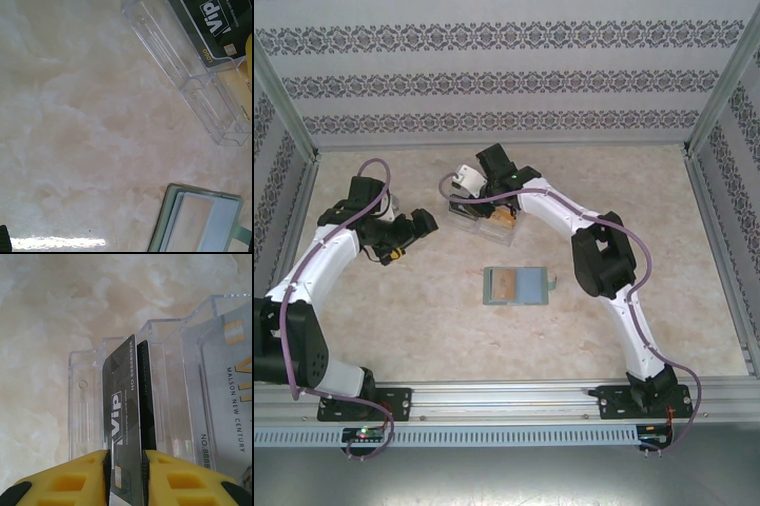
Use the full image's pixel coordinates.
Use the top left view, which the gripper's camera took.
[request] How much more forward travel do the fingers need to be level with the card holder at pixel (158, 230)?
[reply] It's 5.6 in.
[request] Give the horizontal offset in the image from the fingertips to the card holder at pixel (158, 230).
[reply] 1.3 in to the right, more or less.
